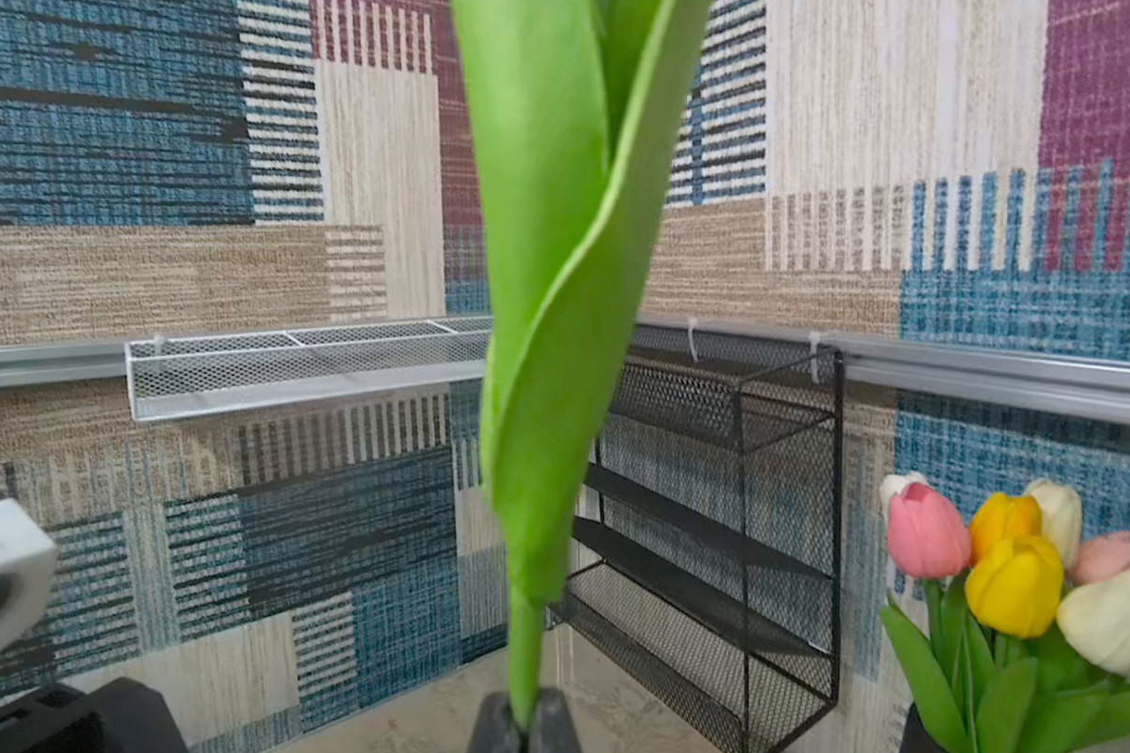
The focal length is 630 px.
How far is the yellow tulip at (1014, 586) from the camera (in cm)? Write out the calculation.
Actual size ≈ 4.4 cm
Edges: (1001, 631), (1031, 535)
Apparent size = √((1031 - 1001)² + (631 - 535)²) = 101 px
Depth = focal length · actual size / apparent size = 630 · 4.4 / 101 = 27.4 cm
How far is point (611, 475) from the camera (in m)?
0.76
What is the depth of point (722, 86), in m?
0.59
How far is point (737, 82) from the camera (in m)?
0.58
